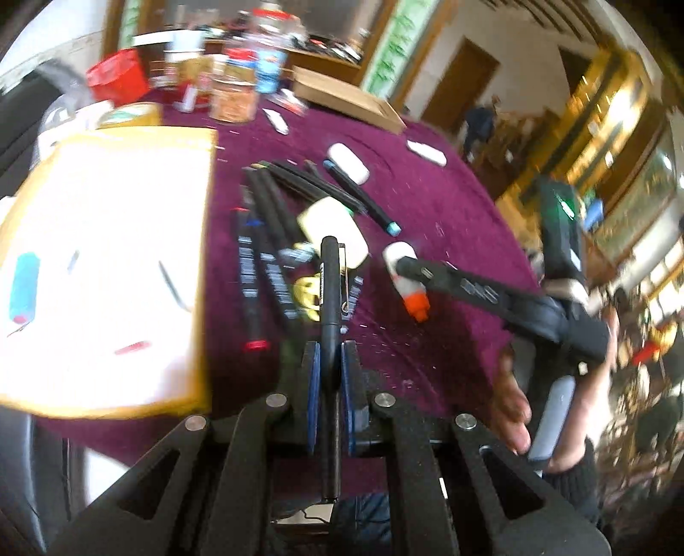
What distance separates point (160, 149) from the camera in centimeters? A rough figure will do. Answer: 26 cm
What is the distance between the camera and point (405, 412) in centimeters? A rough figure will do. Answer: 7 cm
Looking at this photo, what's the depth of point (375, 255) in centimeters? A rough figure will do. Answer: 29 cm
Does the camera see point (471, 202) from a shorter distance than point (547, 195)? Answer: no
